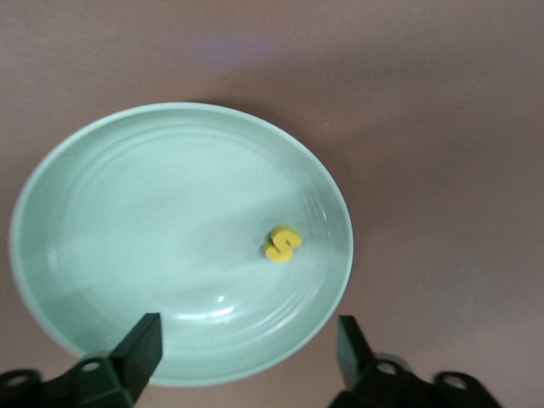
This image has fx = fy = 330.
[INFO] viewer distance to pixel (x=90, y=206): 19.5 cm
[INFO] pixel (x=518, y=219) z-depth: 24.9 cm
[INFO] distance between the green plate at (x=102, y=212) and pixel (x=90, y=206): 0.8 cm
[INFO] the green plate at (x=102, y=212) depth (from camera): 19.9 cm
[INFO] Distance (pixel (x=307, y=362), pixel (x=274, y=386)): 3.7 cm
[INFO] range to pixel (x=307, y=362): 28.0 cm
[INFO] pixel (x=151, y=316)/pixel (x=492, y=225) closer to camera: pixel (x=151, y=316)
